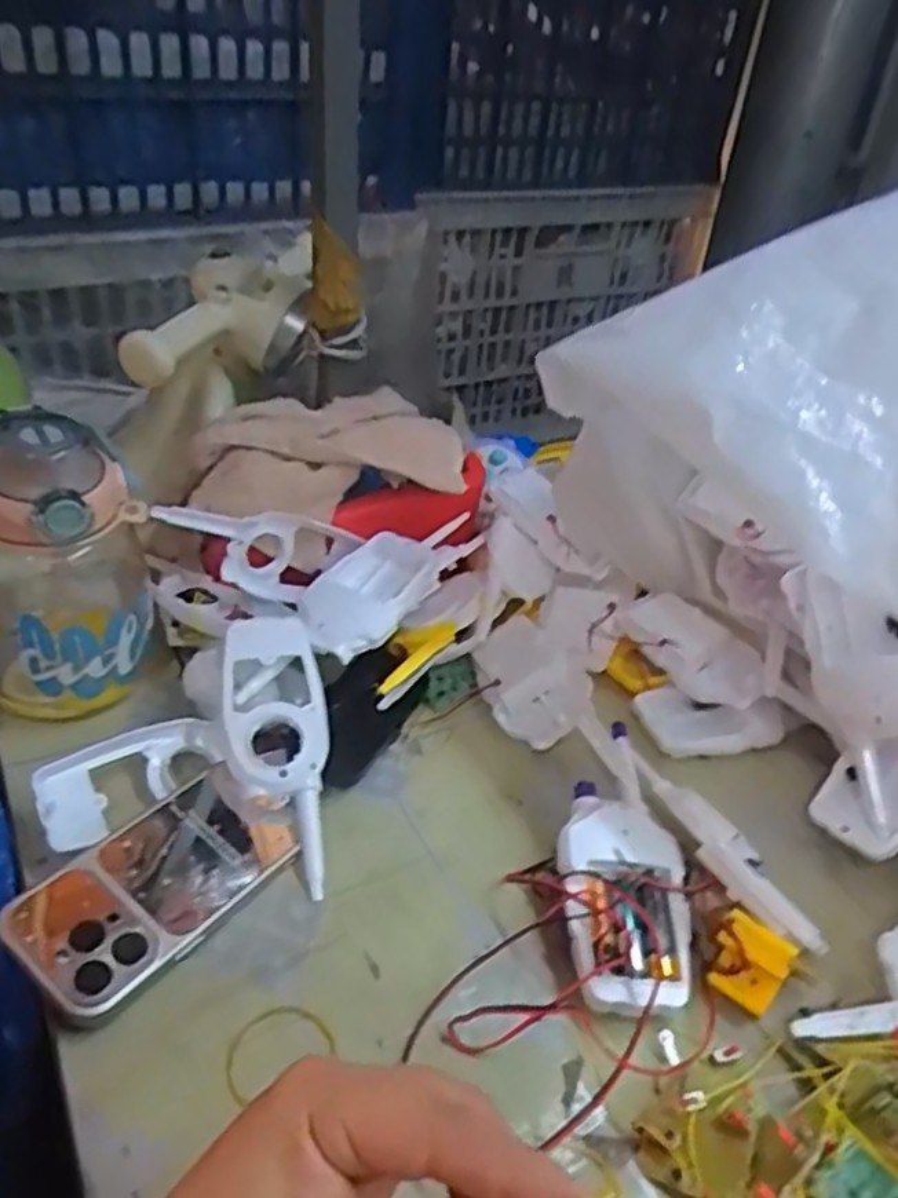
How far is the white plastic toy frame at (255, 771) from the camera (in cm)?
48.2
